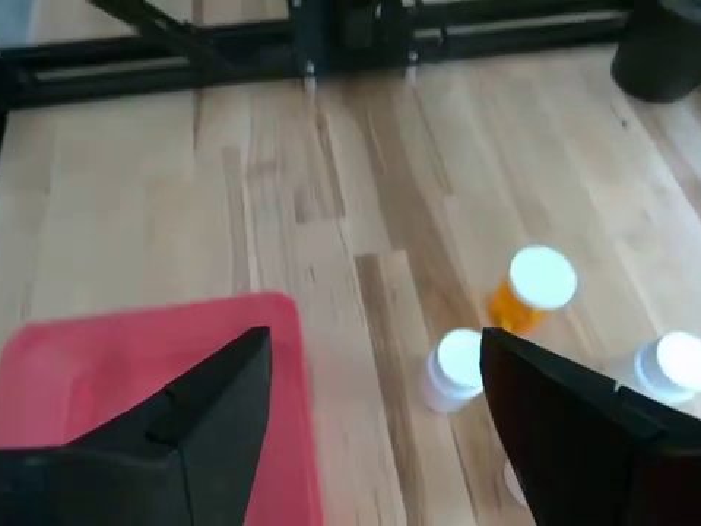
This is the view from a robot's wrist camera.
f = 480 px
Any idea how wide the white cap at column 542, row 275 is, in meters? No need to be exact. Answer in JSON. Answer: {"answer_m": 0.04}
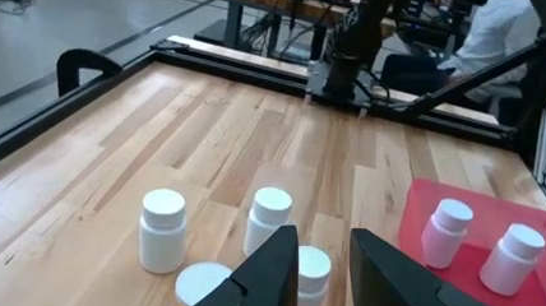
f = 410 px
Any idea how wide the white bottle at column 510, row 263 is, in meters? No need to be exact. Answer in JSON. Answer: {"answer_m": 0.04}
